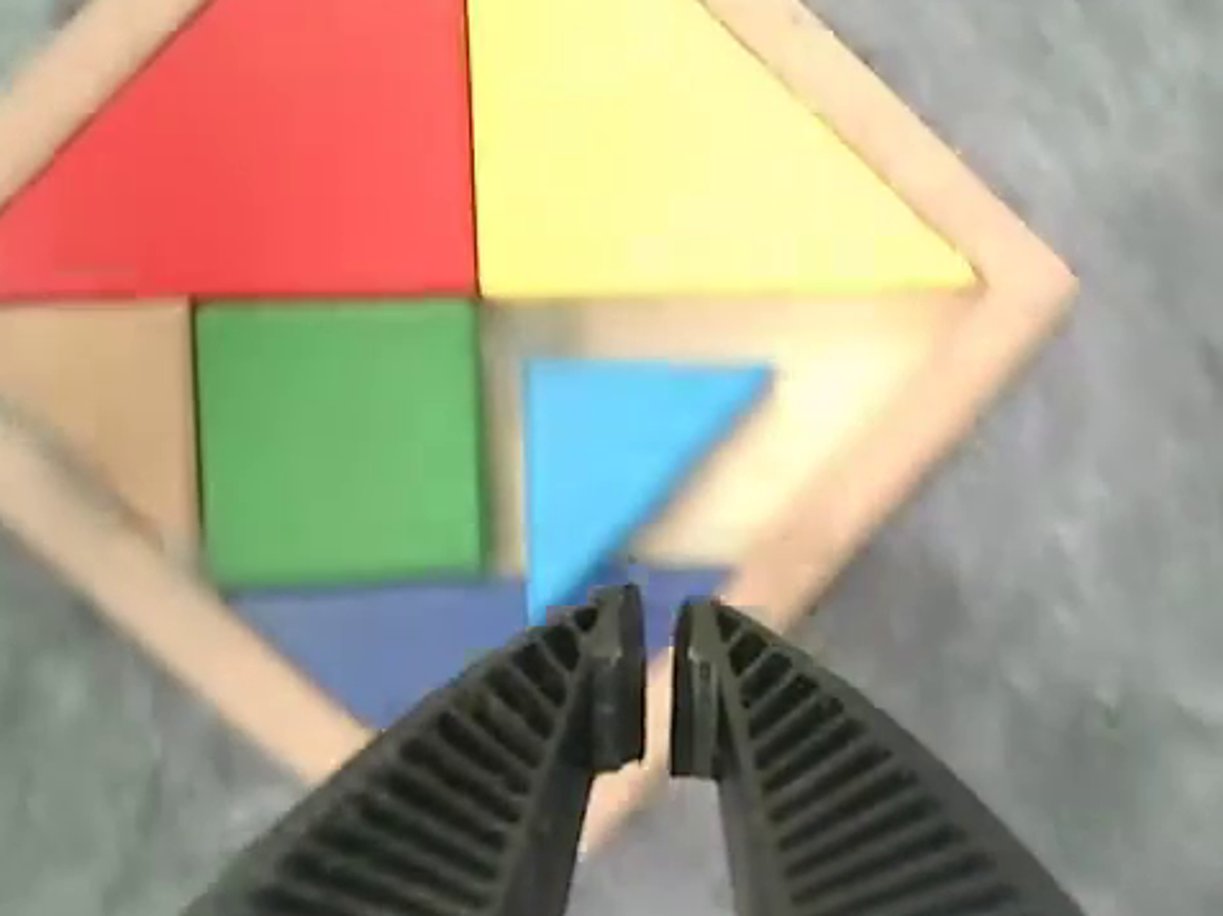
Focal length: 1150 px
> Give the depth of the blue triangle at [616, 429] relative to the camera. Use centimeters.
Around 16.0 centimeters
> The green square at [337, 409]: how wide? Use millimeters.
Around 36 millimeters
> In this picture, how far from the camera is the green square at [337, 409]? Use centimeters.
Around 15.3 centimeters
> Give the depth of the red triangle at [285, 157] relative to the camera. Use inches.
Around 6.0 inches
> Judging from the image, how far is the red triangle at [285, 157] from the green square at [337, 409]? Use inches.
Around 1.3 inches
